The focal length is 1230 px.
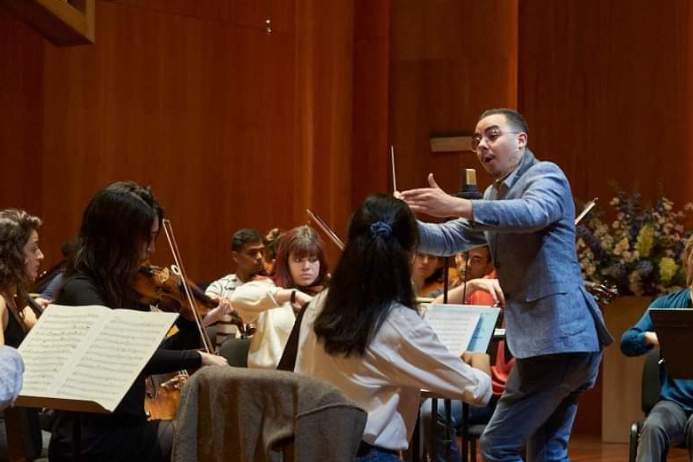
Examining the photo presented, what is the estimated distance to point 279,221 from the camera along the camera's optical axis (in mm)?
9360

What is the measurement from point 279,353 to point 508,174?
1.47m

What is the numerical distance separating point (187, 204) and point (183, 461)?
19.2 feet

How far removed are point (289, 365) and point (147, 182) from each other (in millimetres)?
5329

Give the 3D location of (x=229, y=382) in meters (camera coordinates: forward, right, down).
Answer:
(2.94, -0.28, 0.36)

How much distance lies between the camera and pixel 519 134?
400 centimetres

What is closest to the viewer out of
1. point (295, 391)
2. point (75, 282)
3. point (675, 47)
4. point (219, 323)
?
point (295, 391)

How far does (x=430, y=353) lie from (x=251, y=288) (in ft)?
7.18

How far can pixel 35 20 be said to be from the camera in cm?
724

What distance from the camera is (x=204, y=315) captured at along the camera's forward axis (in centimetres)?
431

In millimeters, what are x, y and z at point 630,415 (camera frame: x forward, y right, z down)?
(7687, 1794, 1165)

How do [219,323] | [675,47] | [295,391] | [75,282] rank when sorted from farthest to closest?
[675,47] → [219,323] → [75,282] → [295,391]

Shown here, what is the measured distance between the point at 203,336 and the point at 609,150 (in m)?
4.80

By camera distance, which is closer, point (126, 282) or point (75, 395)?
point (75, 395)

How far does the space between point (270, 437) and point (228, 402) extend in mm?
167

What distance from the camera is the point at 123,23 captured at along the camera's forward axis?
335 inches

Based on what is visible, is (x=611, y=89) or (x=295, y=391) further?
(x=611, y=89)

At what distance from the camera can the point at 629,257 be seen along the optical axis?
24.1 ft

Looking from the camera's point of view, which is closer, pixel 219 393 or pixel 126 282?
pixel 219 393

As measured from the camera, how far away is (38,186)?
7947 millimetres

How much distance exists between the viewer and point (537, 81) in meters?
8.77

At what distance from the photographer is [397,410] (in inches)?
123

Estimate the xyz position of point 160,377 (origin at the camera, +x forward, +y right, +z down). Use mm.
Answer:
(4560, -692, 544)
